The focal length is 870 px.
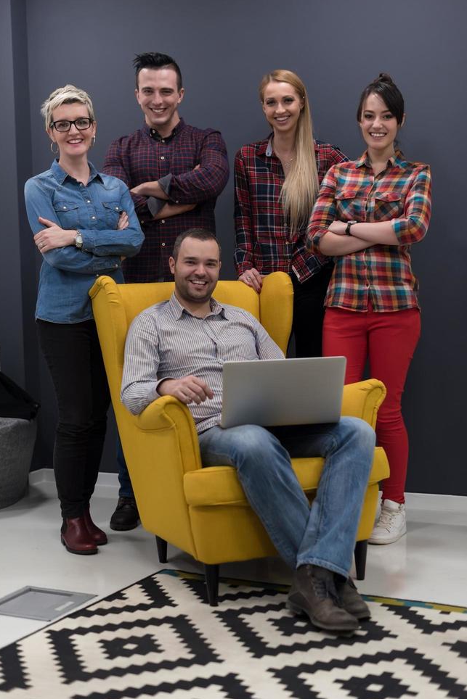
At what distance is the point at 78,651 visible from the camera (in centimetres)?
228

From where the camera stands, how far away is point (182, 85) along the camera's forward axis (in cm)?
406

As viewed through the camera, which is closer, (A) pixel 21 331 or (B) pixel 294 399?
(B) pixel 294 399

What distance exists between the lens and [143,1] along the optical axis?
4.15 m

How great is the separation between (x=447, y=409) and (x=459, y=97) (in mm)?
1334

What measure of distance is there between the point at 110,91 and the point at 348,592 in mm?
2790

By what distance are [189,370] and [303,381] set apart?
488 mm

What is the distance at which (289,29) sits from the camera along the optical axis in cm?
391

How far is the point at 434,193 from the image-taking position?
12.3 ft

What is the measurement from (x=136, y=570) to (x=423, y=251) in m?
1.84

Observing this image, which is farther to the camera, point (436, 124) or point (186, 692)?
point (436, 124)

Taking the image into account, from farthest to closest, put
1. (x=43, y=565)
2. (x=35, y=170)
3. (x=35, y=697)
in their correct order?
(x=35, y=170)
(x=43, y=565)
(x=35, y=697)

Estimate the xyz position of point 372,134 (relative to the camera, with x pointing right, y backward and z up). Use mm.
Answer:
(525, -3287, 815)

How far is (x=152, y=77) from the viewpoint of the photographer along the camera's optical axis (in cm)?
343

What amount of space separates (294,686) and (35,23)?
11.7 feet

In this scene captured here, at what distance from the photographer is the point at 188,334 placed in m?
2.96

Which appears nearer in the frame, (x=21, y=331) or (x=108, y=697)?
(x=108, y=697)

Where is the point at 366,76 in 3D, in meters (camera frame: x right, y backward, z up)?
(0.58, -3.80, 1.20)

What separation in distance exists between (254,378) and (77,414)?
94cm

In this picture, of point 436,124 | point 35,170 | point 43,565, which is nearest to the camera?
point 43,565

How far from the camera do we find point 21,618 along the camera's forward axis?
255cm

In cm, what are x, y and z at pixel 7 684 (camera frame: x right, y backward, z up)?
(-54, -209, -81)

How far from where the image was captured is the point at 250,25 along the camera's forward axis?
398cm
